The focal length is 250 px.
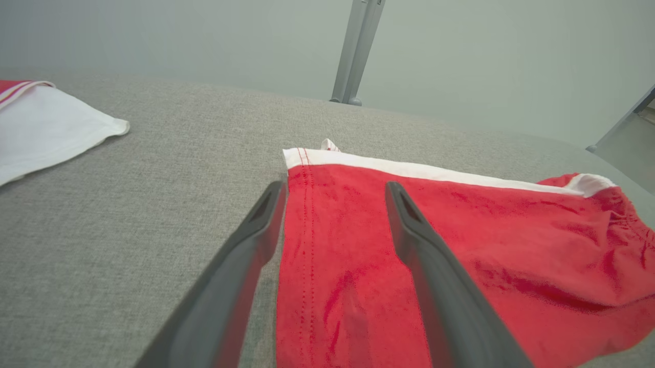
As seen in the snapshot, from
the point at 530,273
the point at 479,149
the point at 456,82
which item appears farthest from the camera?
the point at 456,82

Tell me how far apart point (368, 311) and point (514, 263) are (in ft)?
0.352

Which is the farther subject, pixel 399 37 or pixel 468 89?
pixel 468 89

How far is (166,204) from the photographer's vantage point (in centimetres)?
17.0

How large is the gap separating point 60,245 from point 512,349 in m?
0.210

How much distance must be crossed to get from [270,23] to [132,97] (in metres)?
0.382

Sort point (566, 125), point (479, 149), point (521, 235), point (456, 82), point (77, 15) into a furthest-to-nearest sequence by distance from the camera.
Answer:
point (566, 125) → point (456, 82) → point (77, 15) → point (479, 149) → point (521, 235)

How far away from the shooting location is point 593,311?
0.528 ft

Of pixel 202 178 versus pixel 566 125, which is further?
pixel 566 125

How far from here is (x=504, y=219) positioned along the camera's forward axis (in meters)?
0.212

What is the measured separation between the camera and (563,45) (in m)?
0.633

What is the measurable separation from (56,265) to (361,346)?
0.554ft

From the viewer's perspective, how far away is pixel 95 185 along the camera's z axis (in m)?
0.168

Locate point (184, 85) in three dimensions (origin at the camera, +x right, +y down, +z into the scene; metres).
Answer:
(-0.178, -0.113, 0.308)

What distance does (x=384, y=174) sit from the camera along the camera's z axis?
208 mm

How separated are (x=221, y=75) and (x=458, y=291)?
2.190 ft

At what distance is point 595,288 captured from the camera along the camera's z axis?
0.546ft

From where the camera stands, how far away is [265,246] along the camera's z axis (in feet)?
0.267

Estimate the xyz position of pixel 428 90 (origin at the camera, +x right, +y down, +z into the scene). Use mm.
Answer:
(280, -239, 691)

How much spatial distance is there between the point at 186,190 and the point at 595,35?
1.002 metres

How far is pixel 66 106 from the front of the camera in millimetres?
216

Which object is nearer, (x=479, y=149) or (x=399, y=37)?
(x=479, y=149)

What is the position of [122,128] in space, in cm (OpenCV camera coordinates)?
(-17.5, -4.1, 20.8)
